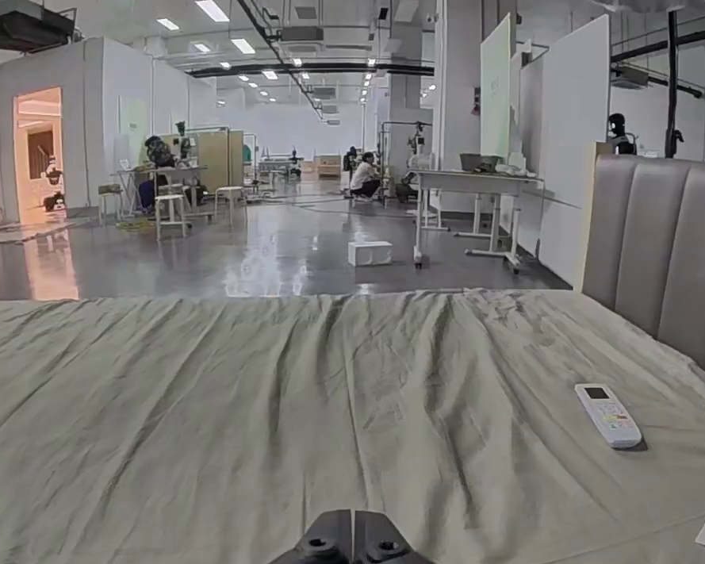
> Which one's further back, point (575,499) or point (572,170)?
point (572,170)
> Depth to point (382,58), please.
Point (382,58) sits about 7.02 meters away.
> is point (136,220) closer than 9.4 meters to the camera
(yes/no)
Yes
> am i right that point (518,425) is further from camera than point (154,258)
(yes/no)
No
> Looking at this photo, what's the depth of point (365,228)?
Roughly 5.00 meters.
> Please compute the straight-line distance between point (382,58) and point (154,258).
Just about 5.29 meters.
